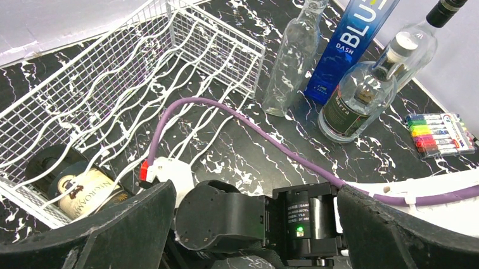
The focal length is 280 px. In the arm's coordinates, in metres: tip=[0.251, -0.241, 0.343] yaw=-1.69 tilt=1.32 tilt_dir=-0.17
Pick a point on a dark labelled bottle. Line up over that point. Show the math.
Dark labelled bottle: pixel (85, 197)
Spot straight below the gripper: (237, 218)
Gap right in the image: about -0.188 m
Gap up in the image: about 0.053 m
Image right, in the arm's axes = (cos(yaw), sin(yaw)) = (cos(-1.69), sin(-1.69)) = (-0.119, -0.993)
Image up, in the arm's axes = (-sin(yaw), cos(yaw)) = (0.993, -0.119)
Move = gap right * image right + gap up * image up = -0.188 * (-0.119, -0.993) + 0.053 * (0.993, -0.119) = (0.075, 0.180) m
Target = tip + move = (0.251, -0.241) + (0.075, 0.180) = (0.326, -0.061) m
Length of the move = sqrt(0.075^2 + 0.180^2) = 0.195 m
Lined up before the move (within 0.02 m)? 0.195 >= 0.02, so no
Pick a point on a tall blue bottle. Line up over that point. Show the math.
Tall blue bottle: pixel (367, 12)
Spot straight below the gripper: (237, 218)
Gap right in the image: about 0.180 m
Gap up in the image: about 0.304 m
Image right, in the arm's axes = (cos(yaw), sin(yaw)) = (cos(-1.69), sin(-1.69)) = (-0.119, -0.993)
Image up, in the arm's axes = (-sin(yaw), cos(yaw)) = (0.993, -0.119)
Move = gap right * image right + gap up * image up = 0.180 * (-0.119, -0.993) + 0.304 * (0.993, -0.119) = (0.280, -0.215) m
Target = tip + move = (0.251, -0.241) + (0.280, -0.215) = (0.531, -0.456) m
Length of the move = sqrt(0.280^2 + (-0.215)^2) = 0.353 m
Lined up before the move (within 0.02 m)? 0.353 >= 0.02, so no
